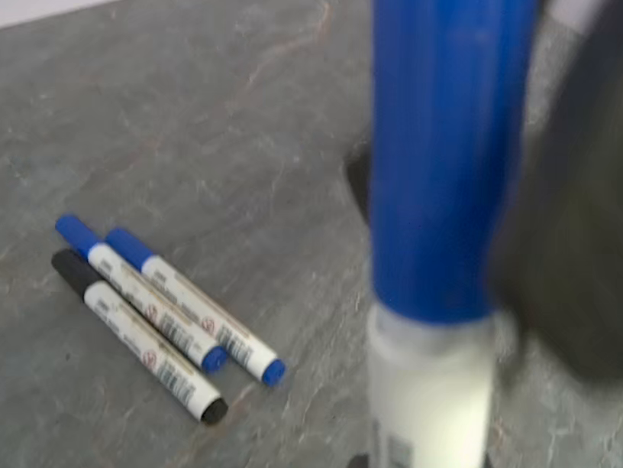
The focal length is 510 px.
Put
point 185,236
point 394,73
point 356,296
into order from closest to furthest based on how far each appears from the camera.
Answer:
1. point 394,73
2. point 356,296
3. point 185,236

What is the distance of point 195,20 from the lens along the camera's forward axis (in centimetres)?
51.9

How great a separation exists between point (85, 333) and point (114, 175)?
0.12 m

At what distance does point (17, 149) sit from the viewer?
1.323 ft

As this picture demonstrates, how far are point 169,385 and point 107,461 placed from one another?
0.04 meters

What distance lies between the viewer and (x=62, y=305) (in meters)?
0.33

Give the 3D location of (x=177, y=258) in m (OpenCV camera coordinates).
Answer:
(-0.079, 0.013, 0.344)

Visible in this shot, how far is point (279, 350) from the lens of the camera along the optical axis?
0.997ft

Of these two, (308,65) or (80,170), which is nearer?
(80,170)

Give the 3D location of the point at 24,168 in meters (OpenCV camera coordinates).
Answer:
(-0.189, -0.044, 0.392)

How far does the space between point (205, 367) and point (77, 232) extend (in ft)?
0.39

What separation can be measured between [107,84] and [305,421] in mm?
314

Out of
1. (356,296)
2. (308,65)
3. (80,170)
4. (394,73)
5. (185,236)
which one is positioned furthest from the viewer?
(308,65)

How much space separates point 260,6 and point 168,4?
0.09m

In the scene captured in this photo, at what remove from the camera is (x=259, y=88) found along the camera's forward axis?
0.45m

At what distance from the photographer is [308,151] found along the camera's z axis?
405 mm

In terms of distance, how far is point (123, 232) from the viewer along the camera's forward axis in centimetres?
34.3

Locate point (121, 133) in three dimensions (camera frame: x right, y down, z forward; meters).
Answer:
(-0.137, -0.072, 0.415)

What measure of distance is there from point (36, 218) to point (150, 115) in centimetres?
11.1

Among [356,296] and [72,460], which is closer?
[72,460]

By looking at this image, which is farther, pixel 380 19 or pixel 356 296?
pixel 356 296

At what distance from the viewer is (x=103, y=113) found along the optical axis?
430 millimetres

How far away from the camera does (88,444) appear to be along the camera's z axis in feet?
0.91
